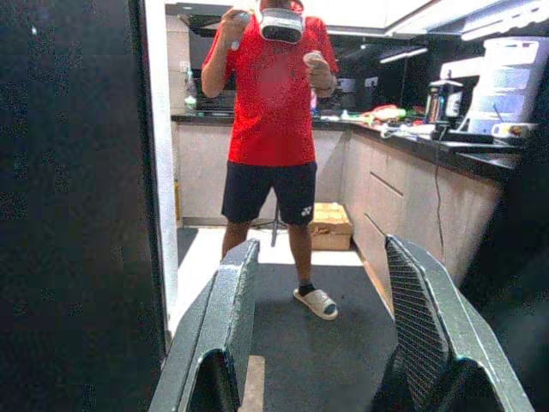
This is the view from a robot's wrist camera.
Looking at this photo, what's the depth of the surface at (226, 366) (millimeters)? 69 millimeters.
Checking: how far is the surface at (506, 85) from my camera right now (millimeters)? 1283 millimeters.
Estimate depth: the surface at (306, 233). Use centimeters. 156.5 centimeters.
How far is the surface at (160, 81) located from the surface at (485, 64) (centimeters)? 122.5 centimeters.
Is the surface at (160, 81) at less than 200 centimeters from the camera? Yes.
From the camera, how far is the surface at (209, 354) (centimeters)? 7.0 centimeters.
